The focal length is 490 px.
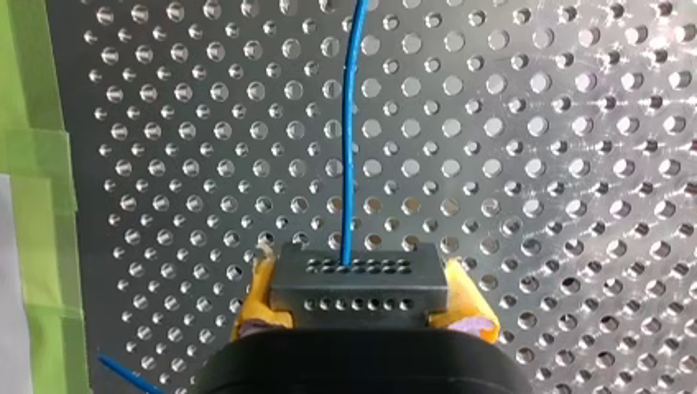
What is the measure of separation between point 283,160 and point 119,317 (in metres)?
0.14

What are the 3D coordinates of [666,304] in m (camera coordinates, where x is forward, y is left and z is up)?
(0.248, -0.158, -0.047)

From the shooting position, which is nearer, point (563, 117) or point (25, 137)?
point (563, 117)

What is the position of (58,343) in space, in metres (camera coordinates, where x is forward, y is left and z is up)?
(0.313, 0.184, -0.084)

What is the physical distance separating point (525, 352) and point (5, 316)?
31.9 centimetres

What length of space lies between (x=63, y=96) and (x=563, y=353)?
0.31 metres

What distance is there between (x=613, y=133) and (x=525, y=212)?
0.177 ft

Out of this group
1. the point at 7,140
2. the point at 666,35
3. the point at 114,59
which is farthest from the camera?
the point at 7,140

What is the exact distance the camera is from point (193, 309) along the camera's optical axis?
0.956ft

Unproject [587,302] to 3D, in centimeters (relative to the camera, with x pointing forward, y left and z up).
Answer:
(25.4, -12.1, -4.7)

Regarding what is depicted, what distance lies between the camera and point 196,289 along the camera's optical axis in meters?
0.29

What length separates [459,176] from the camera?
9.83 inches

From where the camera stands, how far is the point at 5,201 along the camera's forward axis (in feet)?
0.97

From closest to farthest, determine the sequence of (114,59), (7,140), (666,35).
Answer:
(666,35), (114,59), (7,140)

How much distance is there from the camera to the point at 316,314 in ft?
0.38

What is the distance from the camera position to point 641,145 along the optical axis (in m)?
0.23

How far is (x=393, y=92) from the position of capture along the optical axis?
24.6cm

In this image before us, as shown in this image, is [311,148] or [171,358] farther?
[171,358]

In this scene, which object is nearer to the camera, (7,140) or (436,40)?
(436,40)

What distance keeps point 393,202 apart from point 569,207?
0.285ft

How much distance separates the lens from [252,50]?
253 millimetres

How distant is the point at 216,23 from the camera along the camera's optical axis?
252 millimetres

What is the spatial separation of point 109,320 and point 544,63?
0.28m
